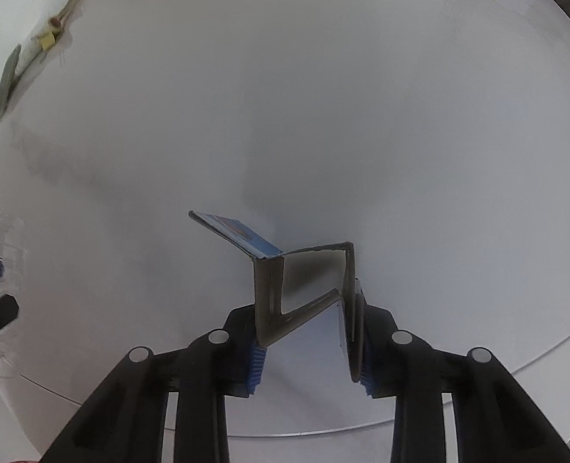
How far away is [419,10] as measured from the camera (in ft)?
0.52

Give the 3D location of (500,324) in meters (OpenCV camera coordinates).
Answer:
(0.126, 0.058, 0.117)

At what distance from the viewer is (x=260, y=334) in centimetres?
8.7

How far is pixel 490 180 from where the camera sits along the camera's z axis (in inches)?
5.14

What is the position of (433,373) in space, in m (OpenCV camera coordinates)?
(0.039, 0.039, 0.058)

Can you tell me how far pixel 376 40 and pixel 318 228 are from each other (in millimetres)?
148

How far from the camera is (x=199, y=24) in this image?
0.18 m

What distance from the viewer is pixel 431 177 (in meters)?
0.14

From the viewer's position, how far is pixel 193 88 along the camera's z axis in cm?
16.9

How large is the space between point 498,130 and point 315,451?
9.37 inches

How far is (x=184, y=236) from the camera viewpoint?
0.15m

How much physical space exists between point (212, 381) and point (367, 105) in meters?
0.16

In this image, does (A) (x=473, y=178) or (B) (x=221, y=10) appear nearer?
(A) (x=473, y=178)

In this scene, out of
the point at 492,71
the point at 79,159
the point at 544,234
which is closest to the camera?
the point at 544,234

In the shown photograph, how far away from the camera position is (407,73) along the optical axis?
149 millimetres

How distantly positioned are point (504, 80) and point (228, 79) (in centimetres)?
21.6

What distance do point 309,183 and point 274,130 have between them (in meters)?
0.04

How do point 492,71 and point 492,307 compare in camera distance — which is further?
point 492,71

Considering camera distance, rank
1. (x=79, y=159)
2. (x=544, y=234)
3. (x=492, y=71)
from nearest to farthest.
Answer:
(x=544, y=234), (x=492, y=71), (x=79, y=159)

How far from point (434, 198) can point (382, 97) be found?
7.1 cm

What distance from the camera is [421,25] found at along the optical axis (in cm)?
15.4

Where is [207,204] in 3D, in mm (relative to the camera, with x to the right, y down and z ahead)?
(-45, -15, 152)
